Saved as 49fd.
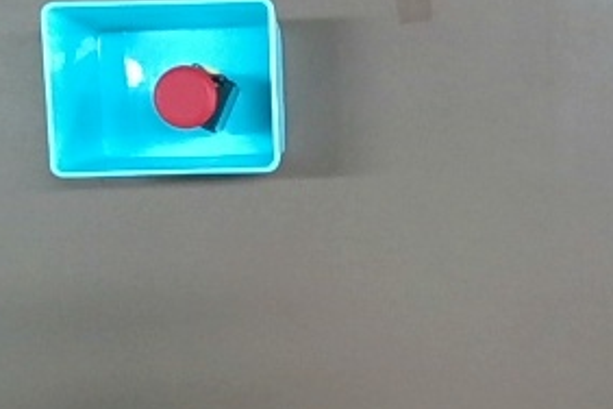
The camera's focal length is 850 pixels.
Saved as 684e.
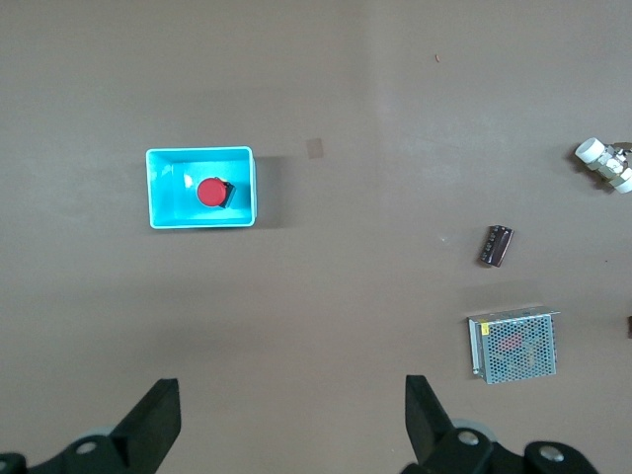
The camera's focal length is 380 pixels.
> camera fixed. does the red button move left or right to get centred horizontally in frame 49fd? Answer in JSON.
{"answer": "right"}
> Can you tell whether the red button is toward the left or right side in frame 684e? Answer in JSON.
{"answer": "left"}
